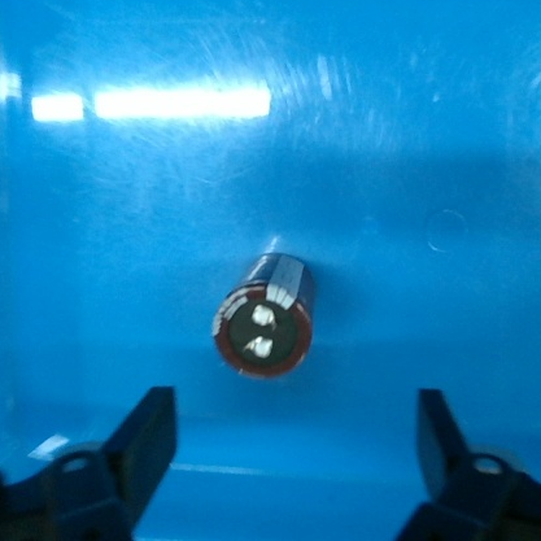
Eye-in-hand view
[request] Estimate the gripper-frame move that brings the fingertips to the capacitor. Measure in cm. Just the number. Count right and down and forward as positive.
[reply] -0.9, -3.8, -0.7
